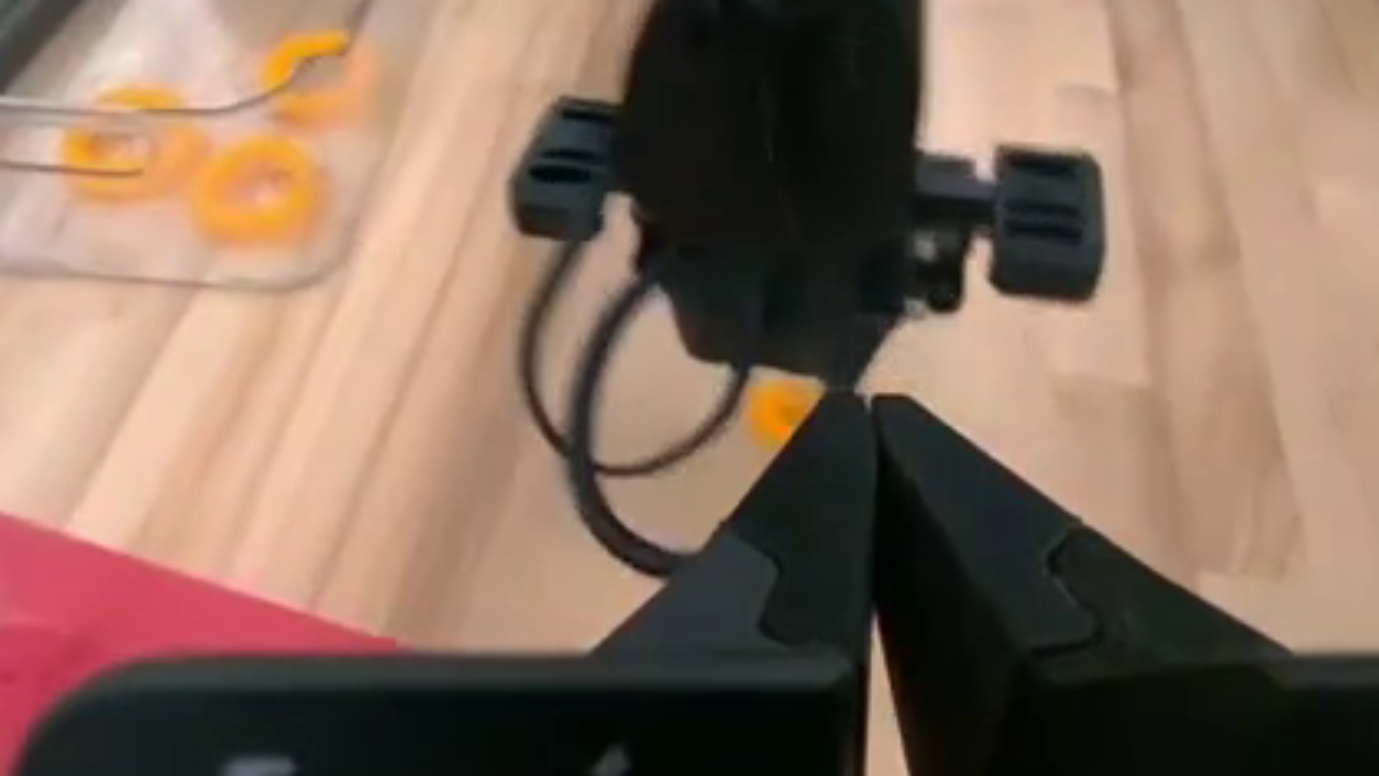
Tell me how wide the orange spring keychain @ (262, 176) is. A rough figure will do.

2 inches.

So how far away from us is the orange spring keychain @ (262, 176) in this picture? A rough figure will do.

18 inches.

